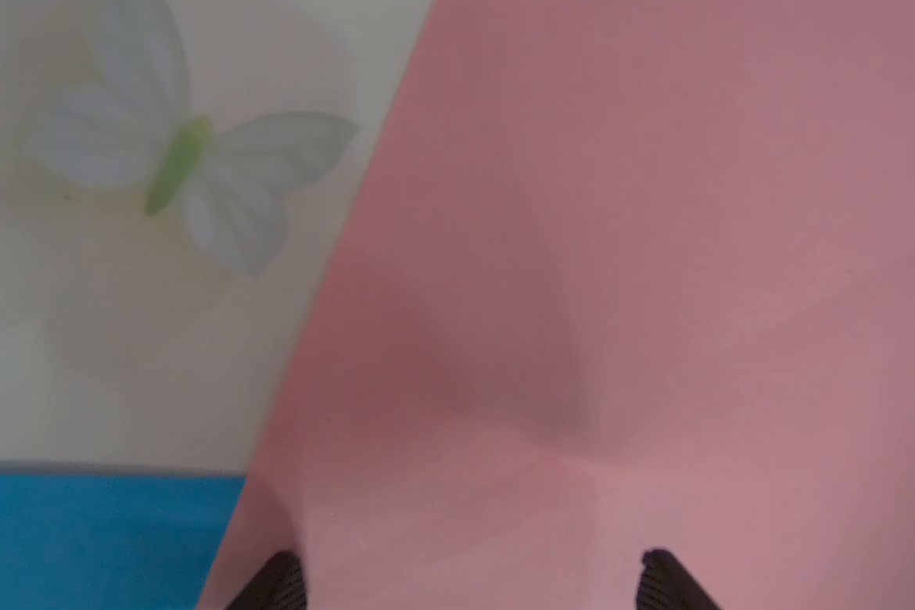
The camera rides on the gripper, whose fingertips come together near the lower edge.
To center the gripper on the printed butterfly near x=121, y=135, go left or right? Left.
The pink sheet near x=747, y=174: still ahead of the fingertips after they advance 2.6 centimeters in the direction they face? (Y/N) Y.
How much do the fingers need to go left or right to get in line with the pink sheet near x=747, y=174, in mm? Right 58 millimeters.
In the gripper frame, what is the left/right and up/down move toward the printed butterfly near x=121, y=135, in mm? Left 56 millimeters / up 70 millimeters.
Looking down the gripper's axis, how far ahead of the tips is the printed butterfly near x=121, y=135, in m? 0.021 meters.
